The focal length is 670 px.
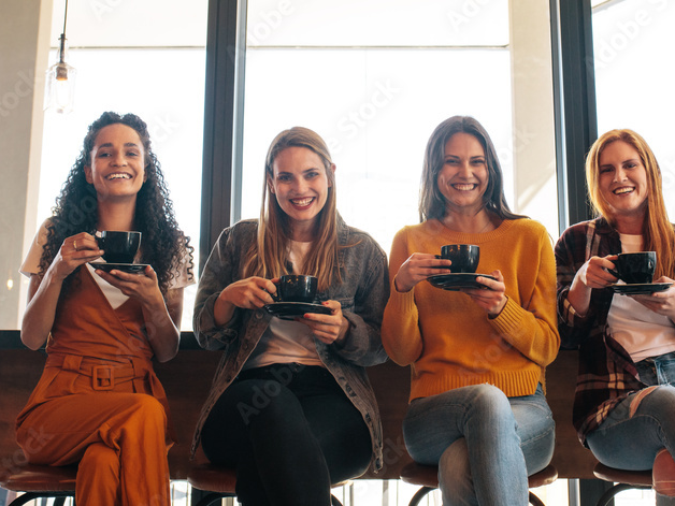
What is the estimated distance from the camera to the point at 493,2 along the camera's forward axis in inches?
109

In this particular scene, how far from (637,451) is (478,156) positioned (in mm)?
831

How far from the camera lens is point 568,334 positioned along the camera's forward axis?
1719 mm

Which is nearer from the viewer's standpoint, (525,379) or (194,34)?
(525,379)

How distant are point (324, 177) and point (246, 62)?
41.5 inches

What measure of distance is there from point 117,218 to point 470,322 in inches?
39.3

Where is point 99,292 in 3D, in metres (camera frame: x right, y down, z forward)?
(-0.60, 0.10, 1.76)

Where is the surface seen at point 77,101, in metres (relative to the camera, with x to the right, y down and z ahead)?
(-0.99, -0.58, 2.70)

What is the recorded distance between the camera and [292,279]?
1.47 meters

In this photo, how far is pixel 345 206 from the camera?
2654 mm

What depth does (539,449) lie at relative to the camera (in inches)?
58.7

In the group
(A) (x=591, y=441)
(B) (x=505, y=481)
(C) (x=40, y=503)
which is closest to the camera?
(B) (x=505, y=481)

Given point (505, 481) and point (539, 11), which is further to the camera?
point (539, 11)

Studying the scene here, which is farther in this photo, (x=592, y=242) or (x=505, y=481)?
(x=592, y=242)

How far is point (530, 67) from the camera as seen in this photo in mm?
2626

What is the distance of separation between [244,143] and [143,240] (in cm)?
81

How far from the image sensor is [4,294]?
102 inches

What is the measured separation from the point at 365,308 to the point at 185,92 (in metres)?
1.31

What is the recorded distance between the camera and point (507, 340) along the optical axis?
1.58 meters

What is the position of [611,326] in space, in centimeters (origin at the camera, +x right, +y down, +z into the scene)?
(71, 19, 171)

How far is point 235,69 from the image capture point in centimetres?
255

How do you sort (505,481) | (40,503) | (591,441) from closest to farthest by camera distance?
(505,481) → (591,441) → (40,503)

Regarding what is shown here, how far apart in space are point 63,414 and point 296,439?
555mm
